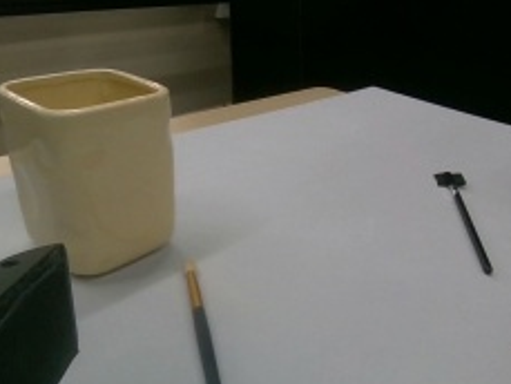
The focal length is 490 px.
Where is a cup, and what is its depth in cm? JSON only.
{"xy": [83, 117], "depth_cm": 25.3}
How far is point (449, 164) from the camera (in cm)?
49.4
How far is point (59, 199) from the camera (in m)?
0.274
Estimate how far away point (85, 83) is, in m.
0.327
